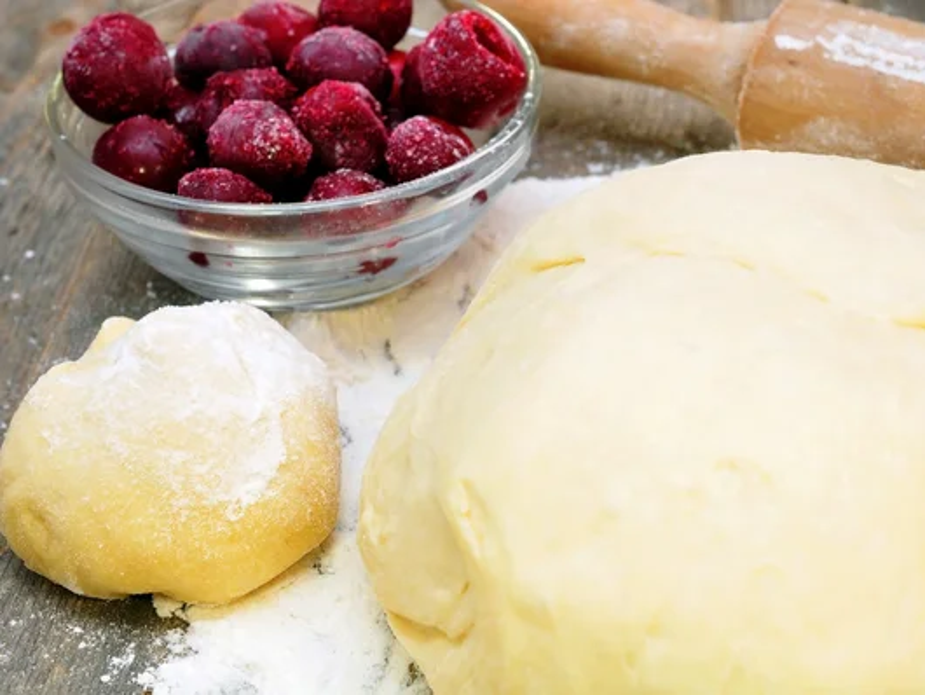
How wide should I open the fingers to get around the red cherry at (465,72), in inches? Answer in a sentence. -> Side to side, the width of the red cherry at (465,72) is about 0.9 inches.
